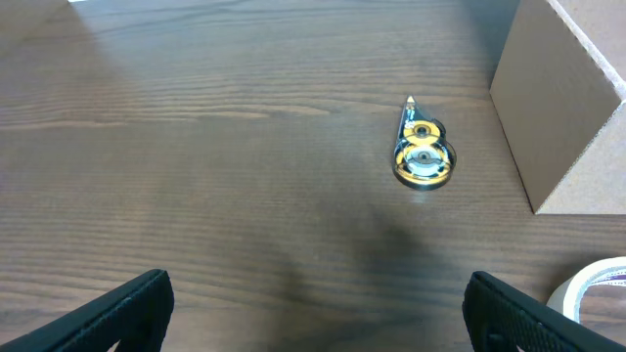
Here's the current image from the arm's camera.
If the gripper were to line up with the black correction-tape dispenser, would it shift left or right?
Right
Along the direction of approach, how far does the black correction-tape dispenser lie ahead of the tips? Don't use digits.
Sixteen centimetres
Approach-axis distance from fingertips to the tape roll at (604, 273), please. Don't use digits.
Six centimetres
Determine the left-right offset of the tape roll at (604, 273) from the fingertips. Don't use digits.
Right by sixteen centimetres
